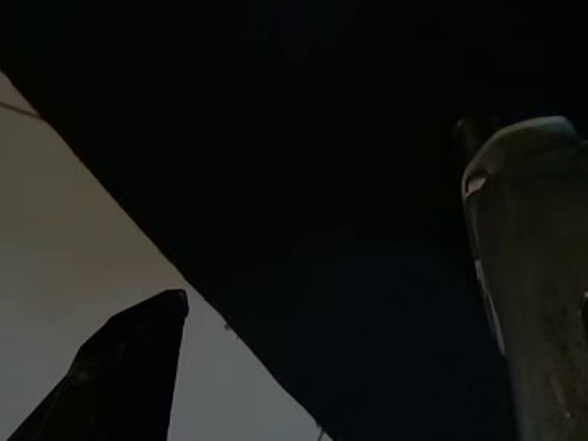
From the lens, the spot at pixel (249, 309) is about 69.2 cm away.
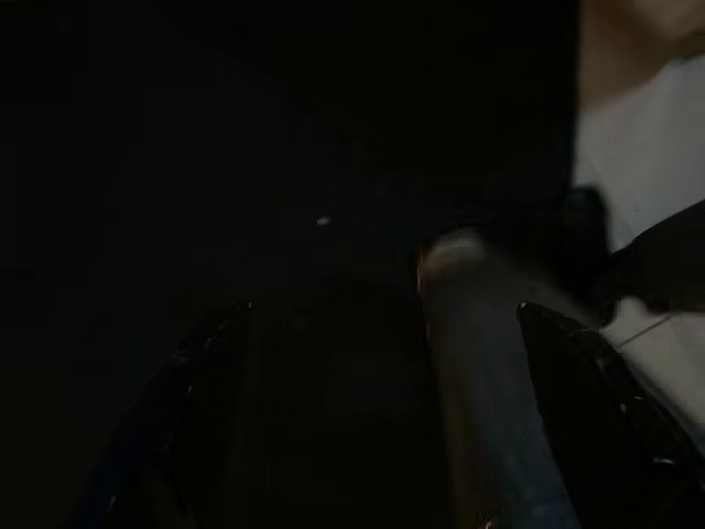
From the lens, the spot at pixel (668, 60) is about 60.4 cm away.
